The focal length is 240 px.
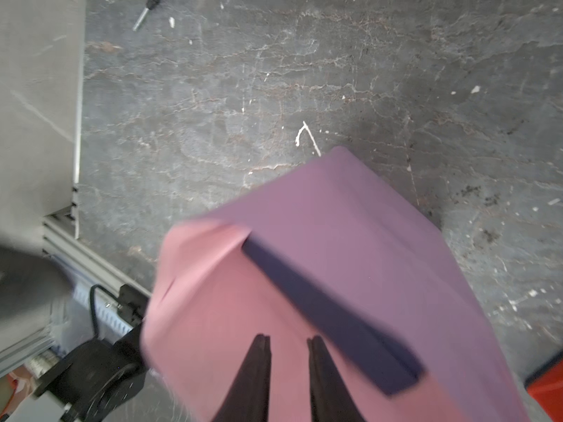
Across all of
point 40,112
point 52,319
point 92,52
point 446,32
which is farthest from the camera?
point 52,319

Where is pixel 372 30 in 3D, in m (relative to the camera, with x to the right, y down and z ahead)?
(0.085, -0.158, 0.217)

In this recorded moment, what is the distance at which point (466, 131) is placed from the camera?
20.7 centimetres

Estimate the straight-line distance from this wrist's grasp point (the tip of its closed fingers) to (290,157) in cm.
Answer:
20.9

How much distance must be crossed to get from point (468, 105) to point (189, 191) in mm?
327

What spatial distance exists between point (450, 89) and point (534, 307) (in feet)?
0.68

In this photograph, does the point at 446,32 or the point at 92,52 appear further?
the point at 92,52

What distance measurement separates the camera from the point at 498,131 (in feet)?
0.65

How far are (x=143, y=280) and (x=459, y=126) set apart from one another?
483 mm

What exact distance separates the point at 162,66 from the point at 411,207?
13.30 inches

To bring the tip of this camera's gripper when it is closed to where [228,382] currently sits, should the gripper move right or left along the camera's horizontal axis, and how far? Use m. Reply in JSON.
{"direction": "left", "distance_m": 0.026}

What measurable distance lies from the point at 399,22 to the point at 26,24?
500 mm

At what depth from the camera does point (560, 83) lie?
0.18 metres

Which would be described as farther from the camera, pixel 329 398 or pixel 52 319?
pixel 52 319

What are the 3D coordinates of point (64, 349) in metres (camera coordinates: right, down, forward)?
(-0.493, 0.296, 0.557)

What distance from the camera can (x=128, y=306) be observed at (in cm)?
41.6

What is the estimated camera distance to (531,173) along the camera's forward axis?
19.7 cm

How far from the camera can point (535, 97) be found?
0.611 feet

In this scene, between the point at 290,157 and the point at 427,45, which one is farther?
the point at 290,157

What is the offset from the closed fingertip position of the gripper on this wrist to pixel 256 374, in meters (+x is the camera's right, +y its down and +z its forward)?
(-0.010, -0.004, -0.022)

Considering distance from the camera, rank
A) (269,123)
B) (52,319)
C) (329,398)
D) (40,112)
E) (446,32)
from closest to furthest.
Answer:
(329,398)
(446,32)
(269,123)
(40,112)
(52,319)

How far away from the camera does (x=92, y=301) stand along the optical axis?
46.3 centimetres

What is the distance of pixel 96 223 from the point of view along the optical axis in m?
0.42

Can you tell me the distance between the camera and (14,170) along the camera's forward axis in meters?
0.41

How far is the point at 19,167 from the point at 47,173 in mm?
40

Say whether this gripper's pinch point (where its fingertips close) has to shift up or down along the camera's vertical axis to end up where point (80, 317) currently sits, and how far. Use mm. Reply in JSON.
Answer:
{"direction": "down", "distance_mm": 155}

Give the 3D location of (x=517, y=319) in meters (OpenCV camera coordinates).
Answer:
(0.231, 0.100, 0.223)
